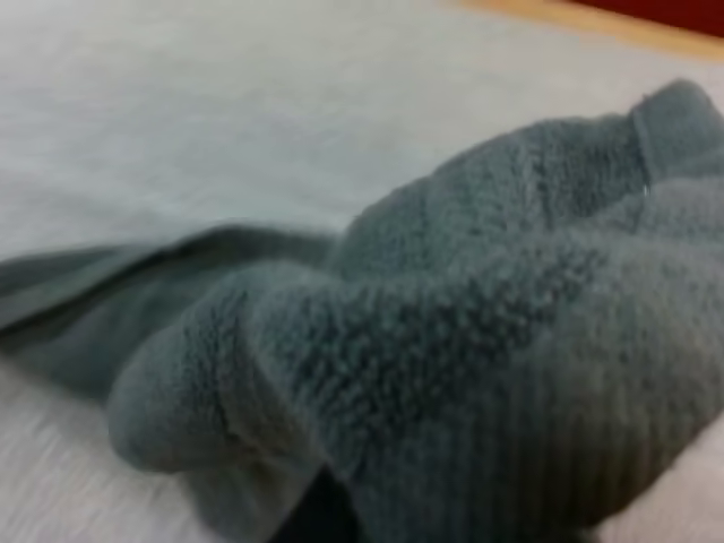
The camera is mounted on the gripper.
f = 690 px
What distance separates the spot at pixel (8, 212) from the camera, in metres? Leave out the unit.
Answer: 0.499
Estimate the distance from the camera to the spot at pixel (37, 165). (in metres) Leave out the unit.
Answer: 0.519
What's the depth of the spot at pixel (213, 68) in this frame, in metres? Leave out the unit.
Answer: 0.551
how about the spot at pixel (313, 105), is it farther than 0.3 meters from the camera
Answer: yes
depth of the spot at pixel (172, 192)
(in metres) Leave out the unit.
Answer: 0.494
What's the camera's distance to the spot at pixel (393, 103), in metres? Leave out the unit.
Answer: 0.537
Camera-to-spot at pixel (246, 155) range, in metres? Leave out the unit.
Answer: 0.511
